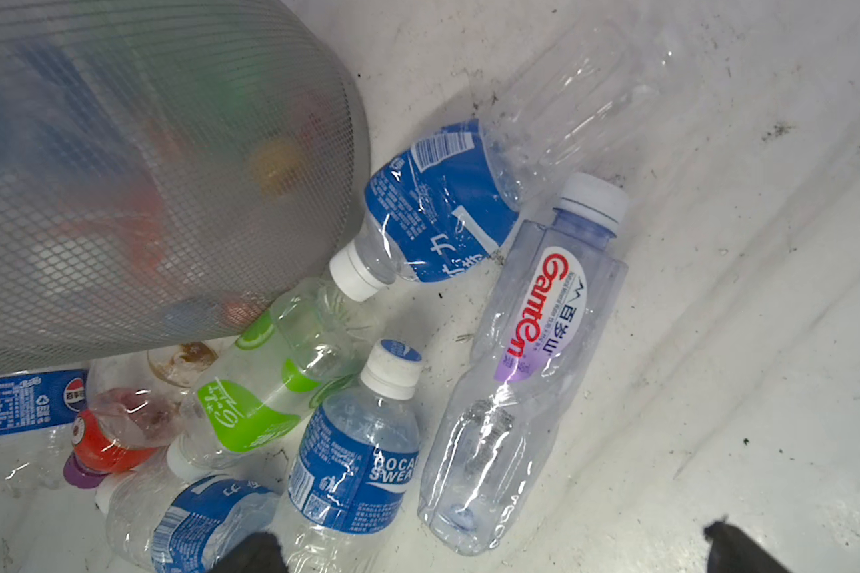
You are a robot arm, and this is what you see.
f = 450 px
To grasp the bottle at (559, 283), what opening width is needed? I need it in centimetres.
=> The bottle at (559, 283): about 5.4 cm.
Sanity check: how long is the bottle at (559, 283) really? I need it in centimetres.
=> Somewhere around 18.2 cm.
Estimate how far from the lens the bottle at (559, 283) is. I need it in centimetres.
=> The bottle at (559, 283) sits about 19.9 cm away.
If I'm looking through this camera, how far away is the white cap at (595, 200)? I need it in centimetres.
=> I'd estimate 20.6 cm.
